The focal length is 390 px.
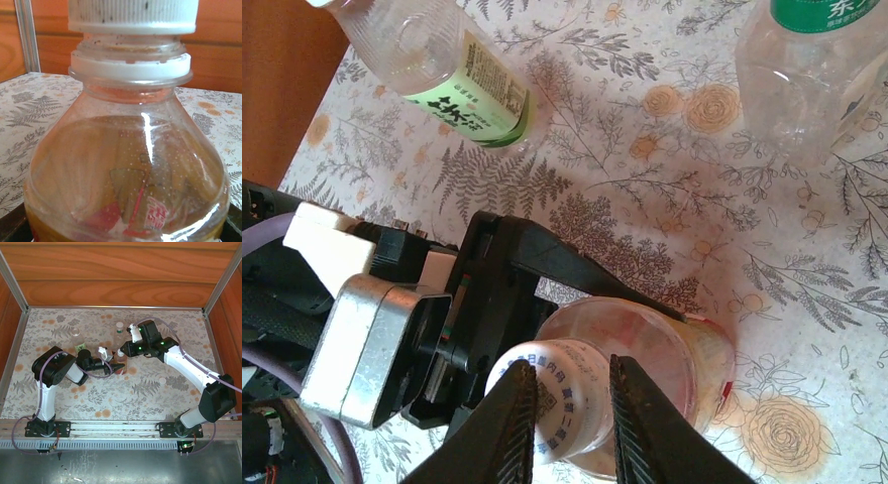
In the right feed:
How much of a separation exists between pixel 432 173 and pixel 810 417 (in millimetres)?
375

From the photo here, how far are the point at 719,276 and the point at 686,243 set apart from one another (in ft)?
0.103

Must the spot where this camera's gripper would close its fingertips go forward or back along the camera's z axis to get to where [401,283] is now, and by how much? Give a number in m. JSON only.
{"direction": "forward", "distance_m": 0.028}

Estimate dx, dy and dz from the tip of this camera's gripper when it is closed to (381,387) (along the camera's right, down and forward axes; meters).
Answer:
(-0.054, 0.008, 0.013)

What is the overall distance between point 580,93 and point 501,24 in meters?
0.142

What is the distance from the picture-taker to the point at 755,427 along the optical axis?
9.18 inches

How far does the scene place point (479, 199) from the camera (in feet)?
1.212

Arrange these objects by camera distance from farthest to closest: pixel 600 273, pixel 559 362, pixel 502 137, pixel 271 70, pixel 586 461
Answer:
pixel 271 70 → pixel 502 137 → pixel 600 273 → pixel 586 461 → pixel 559 362

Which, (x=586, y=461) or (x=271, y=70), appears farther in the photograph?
(x=271, y=70)

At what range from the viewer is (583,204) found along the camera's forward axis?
1.043ft

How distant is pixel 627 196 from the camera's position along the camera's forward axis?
11.88 inches

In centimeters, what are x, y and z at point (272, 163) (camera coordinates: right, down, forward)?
(-43.7, -12.2, 57.8)

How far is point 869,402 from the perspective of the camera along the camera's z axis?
0.212 m

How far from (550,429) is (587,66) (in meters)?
0.323

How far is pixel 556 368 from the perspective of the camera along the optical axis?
0.096 meters

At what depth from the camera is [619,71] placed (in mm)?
329

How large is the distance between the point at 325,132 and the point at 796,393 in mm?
586

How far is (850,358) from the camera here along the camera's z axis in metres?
0.220

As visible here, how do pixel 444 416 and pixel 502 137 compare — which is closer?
pixel 444 416

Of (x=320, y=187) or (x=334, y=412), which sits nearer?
(x=334, y=412)

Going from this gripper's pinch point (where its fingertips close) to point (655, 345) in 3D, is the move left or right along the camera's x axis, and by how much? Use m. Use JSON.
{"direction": "right", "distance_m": 0.028}

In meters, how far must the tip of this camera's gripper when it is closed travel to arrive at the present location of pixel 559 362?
0.005

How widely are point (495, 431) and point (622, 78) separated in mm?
320

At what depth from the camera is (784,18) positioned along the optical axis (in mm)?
155

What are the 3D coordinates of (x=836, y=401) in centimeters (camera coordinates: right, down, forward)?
(15.2, 8.8, 21.8)

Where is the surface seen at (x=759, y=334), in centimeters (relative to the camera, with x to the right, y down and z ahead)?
(12.0, 5.5, 24.2)

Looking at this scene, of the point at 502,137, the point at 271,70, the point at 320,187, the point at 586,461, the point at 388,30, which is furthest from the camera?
the point at 271,70
